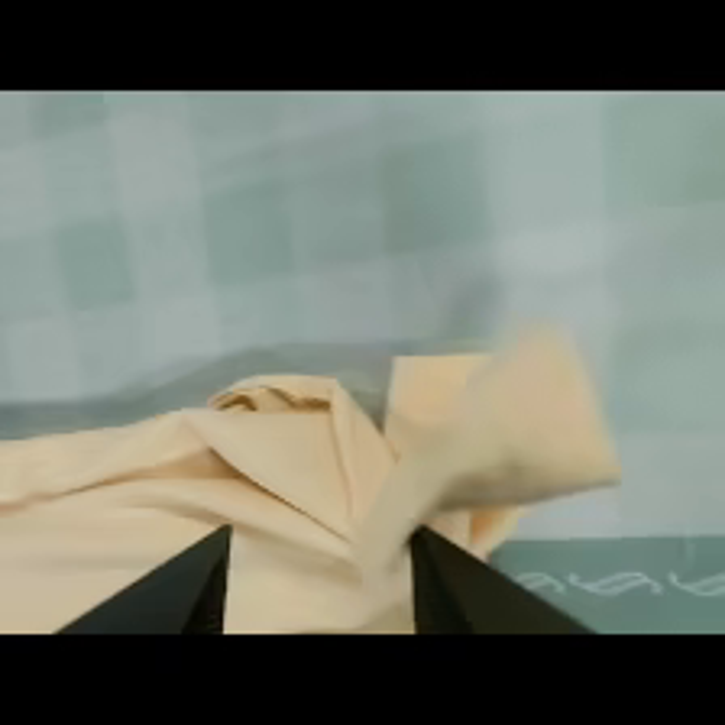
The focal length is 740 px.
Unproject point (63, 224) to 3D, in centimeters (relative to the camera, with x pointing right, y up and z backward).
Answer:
(-12.4, 8.8, -36.7)

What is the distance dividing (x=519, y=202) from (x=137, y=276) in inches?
7.10

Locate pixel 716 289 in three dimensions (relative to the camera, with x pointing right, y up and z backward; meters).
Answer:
(0.144, 0.041, -0.268)

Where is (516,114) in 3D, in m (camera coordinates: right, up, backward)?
(0.076, 0.109, -0.281)

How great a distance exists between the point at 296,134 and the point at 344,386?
11.0 centimetres

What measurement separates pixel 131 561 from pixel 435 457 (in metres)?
0.148

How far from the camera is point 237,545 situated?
32.3 cm

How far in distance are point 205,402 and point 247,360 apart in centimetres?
3.1

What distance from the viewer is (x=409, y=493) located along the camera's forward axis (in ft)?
1.000

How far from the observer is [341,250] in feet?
1.044

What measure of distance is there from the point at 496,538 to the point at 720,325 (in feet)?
0.380

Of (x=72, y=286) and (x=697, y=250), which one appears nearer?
(x=697, y=250)

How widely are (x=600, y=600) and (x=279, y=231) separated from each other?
20.5 cm

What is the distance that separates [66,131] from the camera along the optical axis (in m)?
0.355

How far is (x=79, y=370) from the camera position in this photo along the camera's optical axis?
382 millimetres

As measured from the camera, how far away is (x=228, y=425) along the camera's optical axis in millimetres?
305

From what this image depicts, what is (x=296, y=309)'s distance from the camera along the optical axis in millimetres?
332

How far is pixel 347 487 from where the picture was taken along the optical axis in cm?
30.3

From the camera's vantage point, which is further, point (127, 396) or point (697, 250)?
point (127, 396)

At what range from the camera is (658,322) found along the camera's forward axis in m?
0.276
